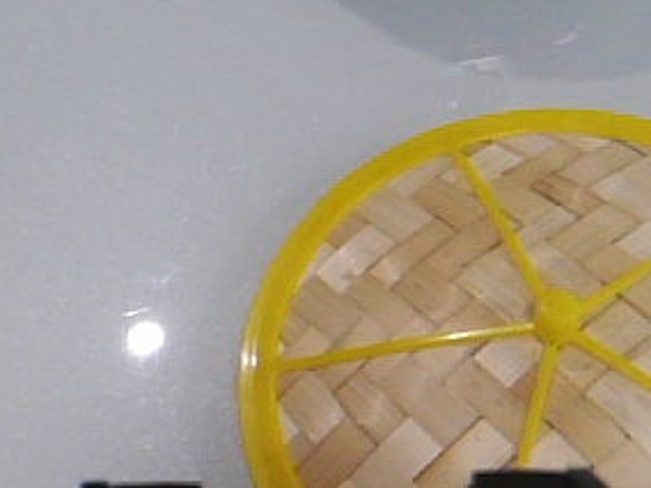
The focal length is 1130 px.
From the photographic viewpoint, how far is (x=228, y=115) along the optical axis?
0.49 meters

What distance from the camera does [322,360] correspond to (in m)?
0.39

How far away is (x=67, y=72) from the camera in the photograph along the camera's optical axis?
51.2 cm

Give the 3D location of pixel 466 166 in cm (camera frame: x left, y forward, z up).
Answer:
(-5.4, 42.9, 3.0)

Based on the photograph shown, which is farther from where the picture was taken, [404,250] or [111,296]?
[111,296]

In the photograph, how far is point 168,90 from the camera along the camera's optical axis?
500 millimetres

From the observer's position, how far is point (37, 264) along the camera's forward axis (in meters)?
0.46

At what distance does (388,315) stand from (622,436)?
88 millimetres

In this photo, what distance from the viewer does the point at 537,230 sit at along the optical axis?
398mm

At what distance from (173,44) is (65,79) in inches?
2.01

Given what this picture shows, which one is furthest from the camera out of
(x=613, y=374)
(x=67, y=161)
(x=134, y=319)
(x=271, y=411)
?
(x=67, y=161)

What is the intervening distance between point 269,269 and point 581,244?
11.3cm

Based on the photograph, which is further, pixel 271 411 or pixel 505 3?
pixel 505 3

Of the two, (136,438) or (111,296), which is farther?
(111,296)

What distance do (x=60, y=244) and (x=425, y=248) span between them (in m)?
0.15

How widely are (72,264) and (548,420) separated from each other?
8.05 inches

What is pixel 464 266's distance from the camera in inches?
15.47

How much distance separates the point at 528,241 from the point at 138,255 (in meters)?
0.16

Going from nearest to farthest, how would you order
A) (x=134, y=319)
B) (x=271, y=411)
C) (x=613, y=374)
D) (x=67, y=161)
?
(x=613, y=374) → (x=271, y=411) → (x=134, y=319) → (x=67, y=161)

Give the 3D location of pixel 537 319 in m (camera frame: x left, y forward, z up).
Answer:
(-0.069, 0.370, -0.025)

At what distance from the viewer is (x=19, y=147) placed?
0.49 metres

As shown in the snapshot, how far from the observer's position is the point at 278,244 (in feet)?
1.48

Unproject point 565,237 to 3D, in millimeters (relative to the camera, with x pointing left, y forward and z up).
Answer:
(-83, 395, 2)
